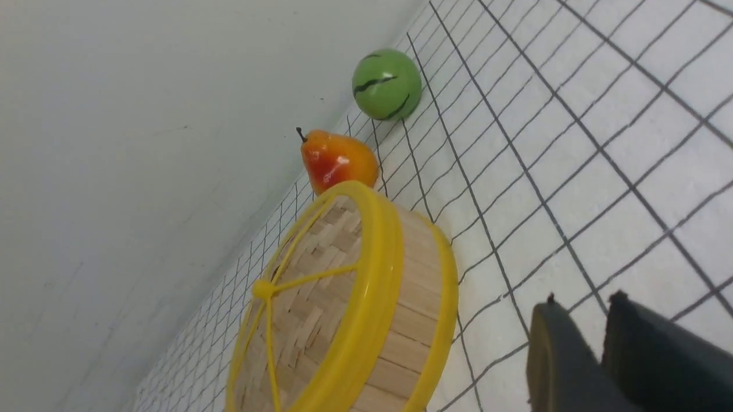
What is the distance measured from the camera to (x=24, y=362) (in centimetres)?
96.0

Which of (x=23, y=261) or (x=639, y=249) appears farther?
(x=23, y=261)

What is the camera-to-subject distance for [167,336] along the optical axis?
101.2 centimetres

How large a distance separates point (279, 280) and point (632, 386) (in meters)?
0.394

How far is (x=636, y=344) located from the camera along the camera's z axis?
0.349ft

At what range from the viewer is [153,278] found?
937mm

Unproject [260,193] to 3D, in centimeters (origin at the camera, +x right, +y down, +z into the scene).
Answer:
(-18.0, -2.2, 89.3)

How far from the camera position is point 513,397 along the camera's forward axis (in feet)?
1.033

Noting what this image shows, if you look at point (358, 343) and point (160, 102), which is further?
point (160, 102)

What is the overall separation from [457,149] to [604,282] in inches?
8.64

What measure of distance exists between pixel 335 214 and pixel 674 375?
36.4 centimetres

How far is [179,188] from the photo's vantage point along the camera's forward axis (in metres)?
0.852

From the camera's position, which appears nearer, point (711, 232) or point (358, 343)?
point (711, 232)

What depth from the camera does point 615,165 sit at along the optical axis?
0.326 metres

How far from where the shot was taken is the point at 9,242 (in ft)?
2.711

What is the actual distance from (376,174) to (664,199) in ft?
1.165

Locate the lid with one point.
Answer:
(310, 311)

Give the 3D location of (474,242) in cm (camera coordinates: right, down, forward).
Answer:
(8.4, 2.8, 40.9)
